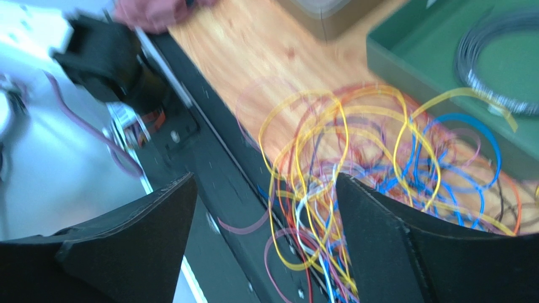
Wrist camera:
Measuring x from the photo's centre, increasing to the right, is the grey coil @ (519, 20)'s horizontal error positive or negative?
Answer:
positive
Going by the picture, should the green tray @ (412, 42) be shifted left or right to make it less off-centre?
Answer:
left
